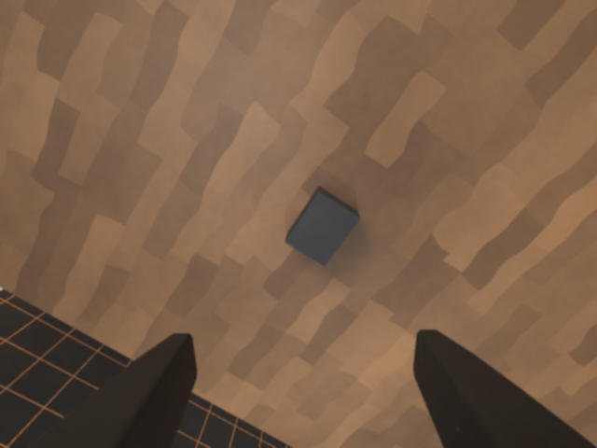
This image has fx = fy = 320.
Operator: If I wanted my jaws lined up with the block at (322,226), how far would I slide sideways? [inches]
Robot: 0.5 in right or so.
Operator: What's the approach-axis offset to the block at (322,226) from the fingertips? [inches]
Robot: 4.6 in forward.
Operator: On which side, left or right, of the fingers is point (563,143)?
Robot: Confirmed: right.
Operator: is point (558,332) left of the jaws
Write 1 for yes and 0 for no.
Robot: 0
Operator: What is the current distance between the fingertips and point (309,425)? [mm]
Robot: About 237 mm.
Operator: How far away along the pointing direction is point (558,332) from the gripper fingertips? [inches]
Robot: About 5.0 in.
